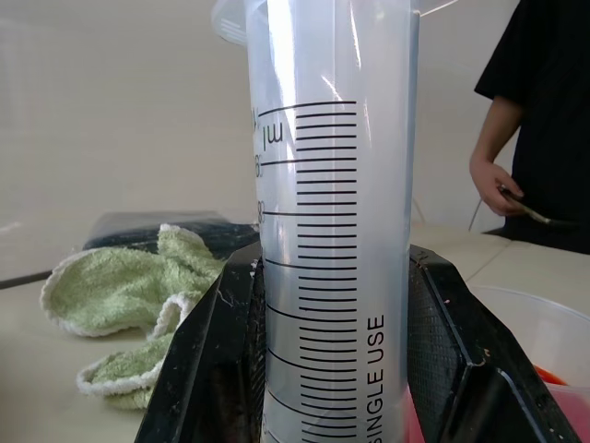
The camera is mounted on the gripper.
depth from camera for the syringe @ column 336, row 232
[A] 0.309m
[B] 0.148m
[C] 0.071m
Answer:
C
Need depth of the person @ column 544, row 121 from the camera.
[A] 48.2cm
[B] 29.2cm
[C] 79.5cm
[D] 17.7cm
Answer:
C
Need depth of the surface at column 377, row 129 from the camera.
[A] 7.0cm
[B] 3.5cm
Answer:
A
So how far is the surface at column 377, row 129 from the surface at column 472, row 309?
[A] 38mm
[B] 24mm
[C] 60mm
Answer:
A
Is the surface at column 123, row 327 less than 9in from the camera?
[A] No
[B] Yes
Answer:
A
